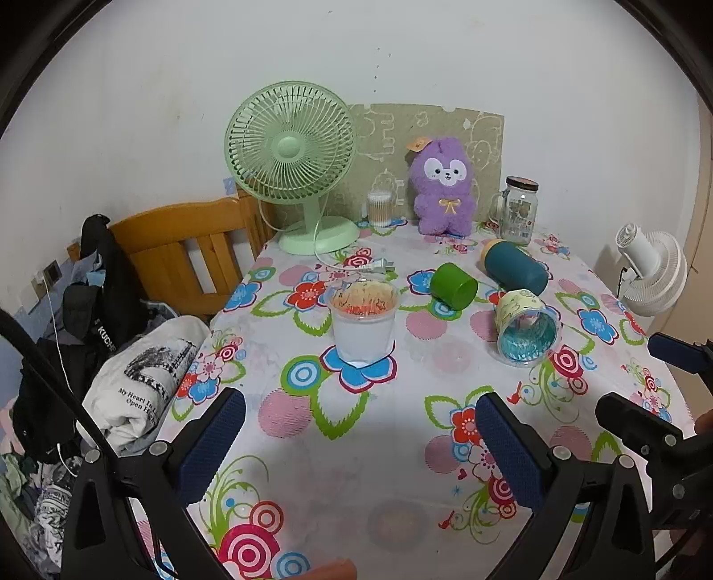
(1) Is the cotton swab jar @ (379,207) nearer to the camera than the purple plush toy @ (443,188), or the other way round?
Solution: purple plush toy
(2) Is the small green cup @ (453,285) nearer to the camera than the wooden headboard @ (186,250), or the other way round?
Solution: small green cup
(3) Is the yellow-green printed cup @ (526,327) nearer to the camera than the green desk fan @ (292,165), or the other way round?
Solution: yellow-green printed cup
(4) Is the spot at (382,84) nearer to the camera than the spot at (342,137), or the other way round?
Solution: spot at (342,137)
(5) Is the spot at (232,359) nearer to the camera than the spot at (153,357), or the other way round?
Solution: spot at (232,359)
